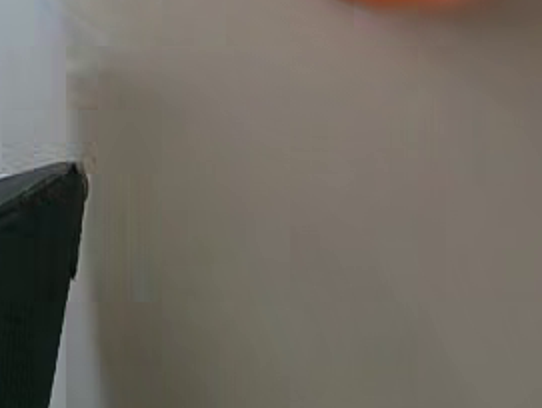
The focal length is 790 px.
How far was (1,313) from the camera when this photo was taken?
74 millimetres

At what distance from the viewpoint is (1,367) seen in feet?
0.241

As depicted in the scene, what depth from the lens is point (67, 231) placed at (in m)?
0.095

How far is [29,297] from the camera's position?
81mm
